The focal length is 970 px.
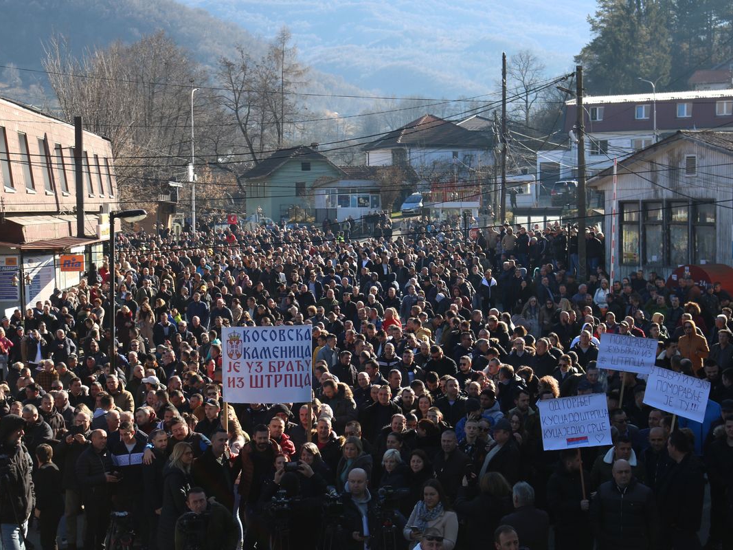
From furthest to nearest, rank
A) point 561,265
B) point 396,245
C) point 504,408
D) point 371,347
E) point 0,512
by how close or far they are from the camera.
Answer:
point 396,245 → point 561,265 → point 371,347 → point 504,408 → point 0,512

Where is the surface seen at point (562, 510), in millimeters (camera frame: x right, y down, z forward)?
(1727, 2068, 8554)

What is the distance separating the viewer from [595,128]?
7016 centimetres

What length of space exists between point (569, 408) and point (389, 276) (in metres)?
16.7

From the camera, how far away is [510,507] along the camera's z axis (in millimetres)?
8215

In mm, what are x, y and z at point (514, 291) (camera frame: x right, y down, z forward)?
(3385, 370, 22313)

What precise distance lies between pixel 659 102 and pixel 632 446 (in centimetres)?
6306

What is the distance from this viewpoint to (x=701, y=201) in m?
25.8

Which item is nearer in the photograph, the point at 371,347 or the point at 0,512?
the point at 0,512

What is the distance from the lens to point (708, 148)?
25.3m

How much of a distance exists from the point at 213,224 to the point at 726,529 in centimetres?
4981

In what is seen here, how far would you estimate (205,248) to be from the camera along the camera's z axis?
31.9 meters

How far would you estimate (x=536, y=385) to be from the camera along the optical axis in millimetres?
12012

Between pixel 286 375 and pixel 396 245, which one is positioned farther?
pixel 396 245

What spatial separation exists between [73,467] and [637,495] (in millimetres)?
5678

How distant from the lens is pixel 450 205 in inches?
2014

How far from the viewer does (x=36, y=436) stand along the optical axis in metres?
10.9

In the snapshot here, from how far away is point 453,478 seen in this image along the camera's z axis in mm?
9047

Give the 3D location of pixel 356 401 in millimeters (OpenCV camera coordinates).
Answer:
(-122, 1600, 12377)

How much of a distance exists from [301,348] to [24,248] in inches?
660

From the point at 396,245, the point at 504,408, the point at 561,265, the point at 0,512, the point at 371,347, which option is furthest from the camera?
the point at 396,245

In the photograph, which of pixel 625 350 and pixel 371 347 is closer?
pixel 625 350

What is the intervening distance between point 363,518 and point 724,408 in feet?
12.5
